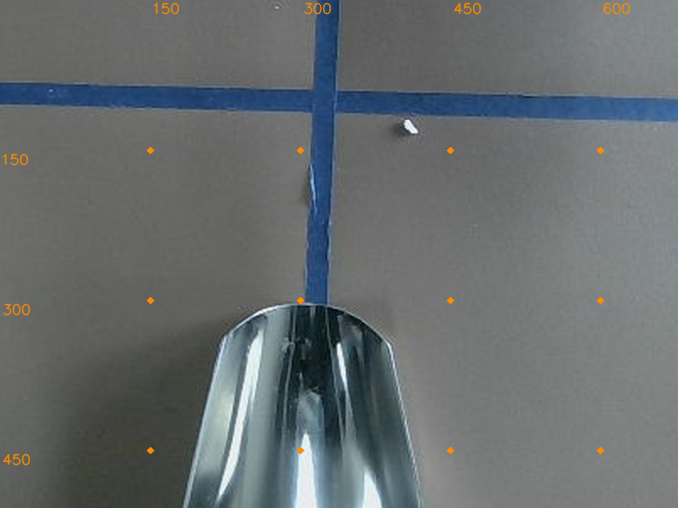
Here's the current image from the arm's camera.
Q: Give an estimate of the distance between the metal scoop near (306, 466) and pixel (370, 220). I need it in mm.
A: 106
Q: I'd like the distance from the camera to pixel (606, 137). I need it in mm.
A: 341
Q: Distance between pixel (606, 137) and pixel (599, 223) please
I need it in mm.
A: 38
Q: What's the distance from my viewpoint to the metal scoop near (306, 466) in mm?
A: 324
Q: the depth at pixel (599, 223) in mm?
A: 343
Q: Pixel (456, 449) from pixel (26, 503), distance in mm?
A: 191
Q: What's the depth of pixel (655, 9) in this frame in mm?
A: 339
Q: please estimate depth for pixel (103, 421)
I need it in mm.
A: 348
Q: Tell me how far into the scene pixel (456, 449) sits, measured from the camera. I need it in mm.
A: 347
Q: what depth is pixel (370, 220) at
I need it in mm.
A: 344
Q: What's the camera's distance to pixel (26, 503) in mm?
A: 349
